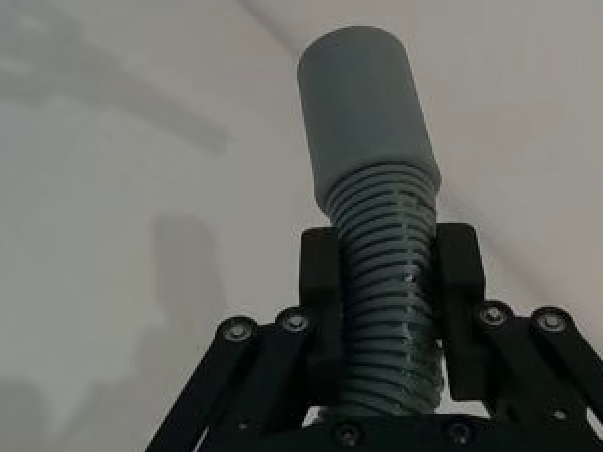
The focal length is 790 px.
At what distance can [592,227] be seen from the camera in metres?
0.366

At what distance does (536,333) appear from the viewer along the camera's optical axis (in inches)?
5.80

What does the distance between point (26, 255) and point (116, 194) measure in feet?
0.143

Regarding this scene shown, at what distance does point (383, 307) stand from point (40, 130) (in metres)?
0.207

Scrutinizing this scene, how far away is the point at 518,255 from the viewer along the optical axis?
0.340 meters

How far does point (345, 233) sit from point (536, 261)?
0.195 metres

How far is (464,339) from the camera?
0.151m

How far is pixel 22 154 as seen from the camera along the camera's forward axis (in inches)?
12.11

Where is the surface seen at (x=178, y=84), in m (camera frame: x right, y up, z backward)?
(-0.056, 0.065, -0.359)

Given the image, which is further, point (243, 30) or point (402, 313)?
point (243, 30)

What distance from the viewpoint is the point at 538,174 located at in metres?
0.383

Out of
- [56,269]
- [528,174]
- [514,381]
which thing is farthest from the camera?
[528,174]

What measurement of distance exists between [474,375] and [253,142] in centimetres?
21.3

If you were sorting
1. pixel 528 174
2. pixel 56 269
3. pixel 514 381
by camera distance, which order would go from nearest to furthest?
pixel 514 381 → pixel 56 269 → pixel 528 174

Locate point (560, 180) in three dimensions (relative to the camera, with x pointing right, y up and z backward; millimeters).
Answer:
(130, 23, -386)

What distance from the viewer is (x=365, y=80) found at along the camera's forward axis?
0.581ft

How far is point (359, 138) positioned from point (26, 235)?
0.517ft

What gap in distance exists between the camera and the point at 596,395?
13.3 cm

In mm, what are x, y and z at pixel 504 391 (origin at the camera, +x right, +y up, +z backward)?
(38, -30, -144)

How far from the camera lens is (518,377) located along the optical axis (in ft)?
0.455

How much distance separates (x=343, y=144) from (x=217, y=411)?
2.50 inches

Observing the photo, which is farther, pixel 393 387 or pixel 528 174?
pixel 528 174
